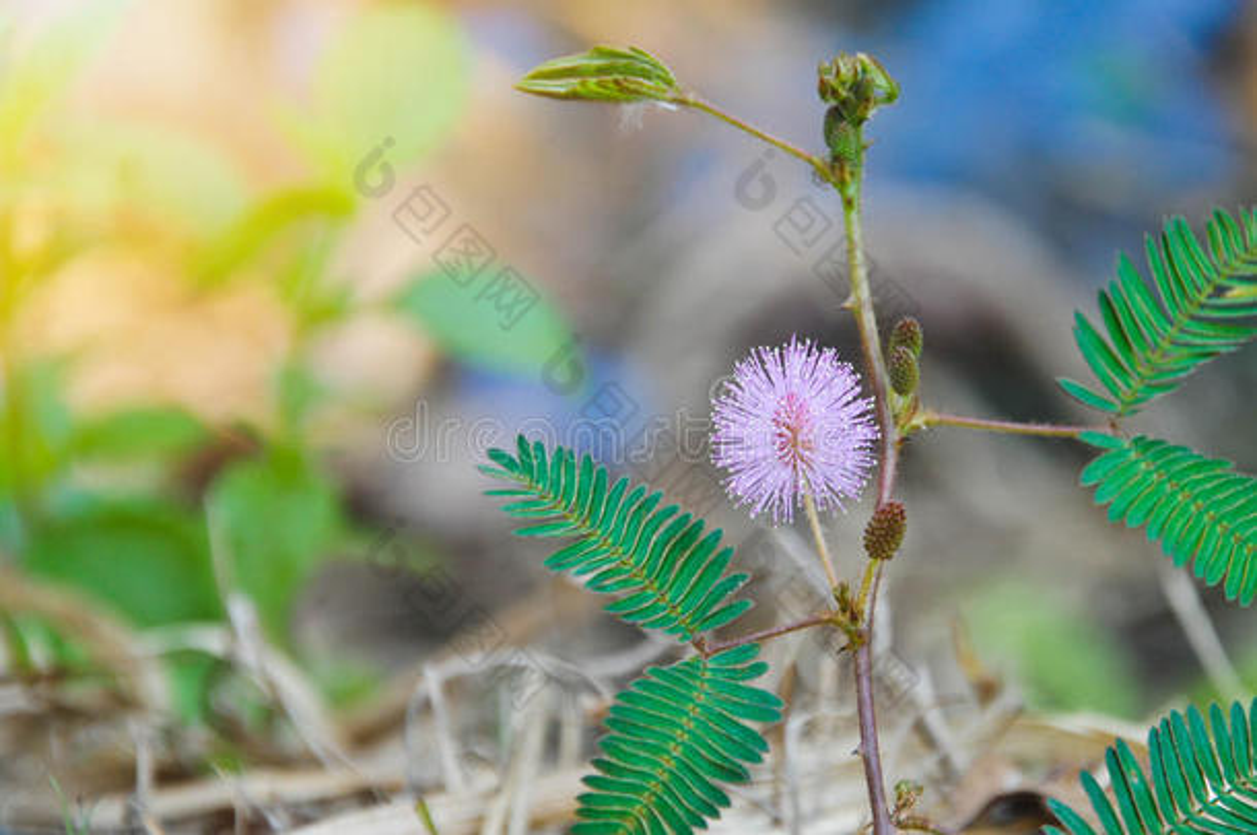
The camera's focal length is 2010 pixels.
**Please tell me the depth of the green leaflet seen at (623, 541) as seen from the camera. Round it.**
Close to 0.22 meters.

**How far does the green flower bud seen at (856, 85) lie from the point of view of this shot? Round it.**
0.22 meters, roughly.

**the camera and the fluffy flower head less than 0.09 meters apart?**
no

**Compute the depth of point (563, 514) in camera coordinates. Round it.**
The depth is 0.22 meters.

